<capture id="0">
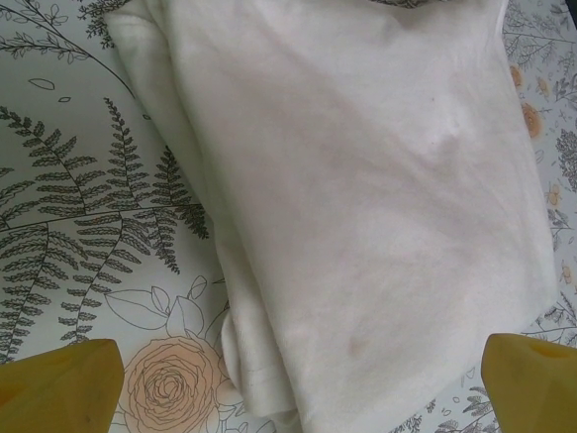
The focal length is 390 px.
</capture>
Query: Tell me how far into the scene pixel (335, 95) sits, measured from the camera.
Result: 18.3 centimetres
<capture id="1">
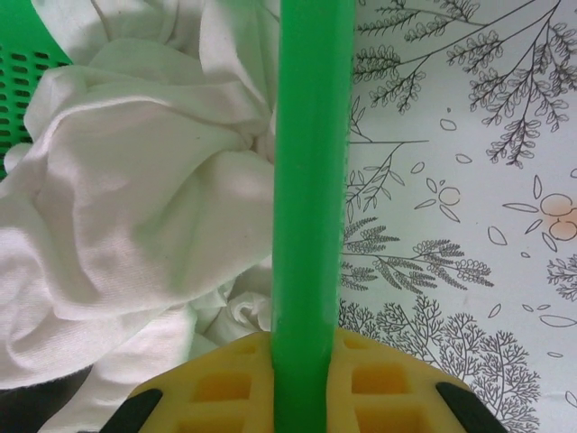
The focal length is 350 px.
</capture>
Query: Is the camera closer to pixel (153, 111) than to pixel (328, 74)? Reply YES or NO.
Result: NO
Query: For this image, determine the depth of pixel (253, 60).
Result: 16.0 centimetres
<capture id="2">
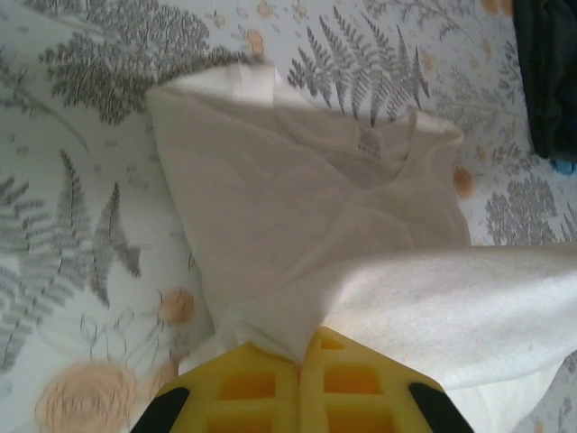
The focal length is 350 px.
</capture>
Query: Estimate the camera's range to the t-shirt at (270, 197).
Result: 22.0 centimetres
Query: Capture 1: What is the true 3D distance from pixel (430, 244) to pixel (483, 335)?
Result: 4.5 centimetres
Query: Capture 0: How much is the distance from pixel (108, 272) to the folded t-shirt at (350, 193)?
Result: 10.4 centimetres
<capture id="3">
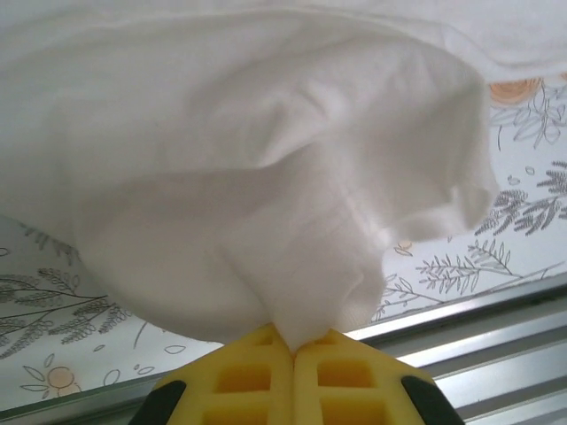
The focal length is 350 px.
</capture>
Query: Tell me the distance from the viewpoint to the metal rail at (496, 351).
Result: 18.3 centimetres
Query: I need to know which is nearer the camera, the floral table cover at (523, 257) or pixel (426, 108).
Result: pixel (426, 108)
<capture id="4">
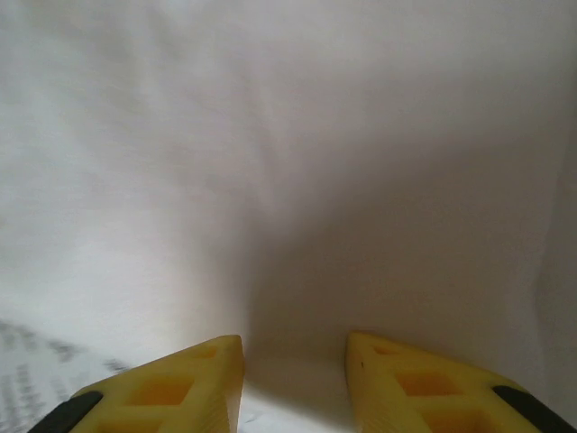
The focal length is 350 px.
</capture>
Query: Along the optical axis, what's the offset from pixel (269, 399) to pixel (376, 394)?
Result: -3.7 centimetres
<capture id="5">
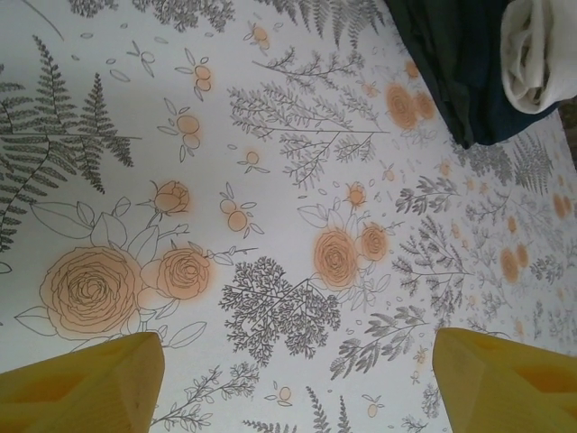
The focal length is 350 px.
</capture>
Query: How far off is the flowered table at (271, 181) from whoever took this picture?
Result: 22.4 centimetres
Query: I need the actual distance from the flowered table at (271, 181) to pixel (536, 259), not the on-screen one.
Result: 38.8 centimetres
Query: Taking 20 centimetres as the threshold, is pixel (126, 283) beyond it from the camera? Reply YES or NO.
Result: NO
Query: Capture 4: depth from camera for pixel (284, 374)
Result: 10.6 centimetres
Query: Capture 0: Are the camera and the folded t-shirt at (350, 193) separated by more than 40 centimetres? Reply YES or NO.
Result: NO
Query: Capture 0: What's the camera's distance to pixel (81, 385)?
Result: 7.9 centimetres
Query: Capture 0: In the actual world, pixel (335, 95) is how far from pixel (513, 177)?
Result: 12.8 centimetres
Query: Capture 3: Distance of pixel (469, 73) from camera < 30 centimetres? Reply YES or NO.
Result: YES
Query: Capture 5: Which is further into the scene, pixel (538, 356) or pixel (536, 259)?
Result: pixel (536, 259)
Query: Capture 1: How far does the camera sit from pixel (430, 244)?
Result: 15.5 centimetres
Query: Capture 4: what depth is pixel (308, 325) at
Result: 10.5 centimetres
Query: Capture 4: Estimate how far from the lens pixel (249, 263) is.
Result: 11.2 centimetres
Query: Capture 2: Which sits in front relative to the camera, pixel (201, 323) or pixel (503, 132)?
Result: pixel (201, 323)
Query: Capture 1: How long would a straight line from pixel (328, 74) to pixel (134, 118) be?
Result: 11.1 centimetres
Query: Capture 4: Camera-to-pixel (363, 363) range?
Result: 7.7 centimetres
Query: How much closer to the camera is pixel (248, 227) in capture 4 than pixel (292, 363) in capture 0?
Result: 3.2 centimetres
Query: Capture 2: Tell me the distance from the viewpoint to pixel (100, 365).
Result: 16.6 centimetres
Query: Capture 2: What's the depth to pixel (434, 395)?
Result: 5.9 centimetres
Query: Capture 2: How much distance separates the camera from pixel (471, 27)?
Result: 37.9 centimetres
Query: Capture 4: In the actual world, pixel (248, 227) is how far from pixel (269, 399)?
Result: 5.2 centimetres
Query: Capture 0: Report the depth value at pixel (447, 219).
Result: 19.3 centimetres
